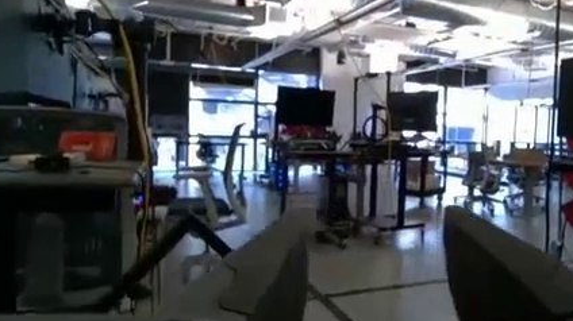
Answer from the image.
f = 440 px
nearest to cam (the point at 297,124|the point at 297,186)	point at 297,124
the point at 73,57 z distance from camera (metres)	1.23
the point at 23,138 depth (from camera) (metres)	1.36
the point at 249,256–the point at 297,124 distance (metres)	3.98
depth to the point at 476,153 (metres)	4.75
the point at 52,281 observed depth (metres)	1.39
